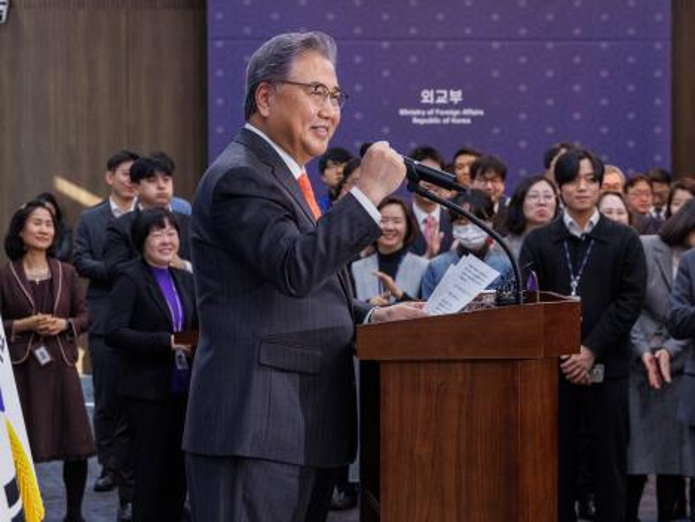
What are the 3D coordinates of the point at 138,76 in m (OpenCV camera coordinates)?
(-1.57, -1.38, 18.21)

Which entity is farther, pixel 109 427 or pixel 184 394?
pixel 109 427

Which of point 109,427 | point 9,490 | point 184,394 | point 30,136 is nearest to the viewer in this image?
point 9,490

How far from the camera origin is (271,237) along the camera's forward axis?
481 centimetres

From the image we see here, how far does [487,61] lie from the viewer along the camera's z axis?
1749cm

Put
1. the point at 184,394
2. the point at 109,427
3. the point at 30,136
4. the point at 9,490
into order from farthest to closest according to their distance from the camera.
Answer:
the point at 30,136 → the point at 109,427 → the point at 184,394 → the point at 9,490

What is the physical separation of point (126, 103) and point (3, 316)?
7.97 metres

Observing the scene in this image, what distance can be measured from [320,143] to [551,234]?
4.71 m

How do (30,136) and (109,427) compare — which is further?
(30,136)

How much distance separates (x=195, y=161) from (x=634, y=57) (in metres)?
3.41

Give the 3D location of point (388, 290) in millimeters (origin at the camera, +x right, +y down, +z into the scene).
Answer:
(187, 136, 11106)

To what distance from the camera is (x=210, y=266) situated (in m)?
5.07

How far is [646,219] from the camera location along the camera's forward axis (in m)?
13.6

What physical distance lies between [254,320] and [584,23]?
41.7 ft

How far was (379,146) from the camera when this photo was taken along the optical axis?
4887 mm

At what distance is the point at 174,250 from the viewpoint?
9750 mm

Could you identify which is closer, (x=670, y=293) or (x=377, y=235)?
(x=377, y=235)

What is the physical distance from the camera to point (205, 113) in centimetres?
1831

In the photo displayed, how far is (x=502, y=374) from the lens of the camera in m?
4.82

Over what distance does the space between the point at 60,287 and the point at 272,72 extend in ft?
18.4

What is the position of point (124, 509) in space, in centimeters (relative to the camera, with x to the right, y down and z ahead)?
(-97, 108, 1057)

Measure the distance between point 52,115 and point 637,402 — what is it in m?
8.42

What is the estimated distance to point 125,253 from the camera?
11.2 m
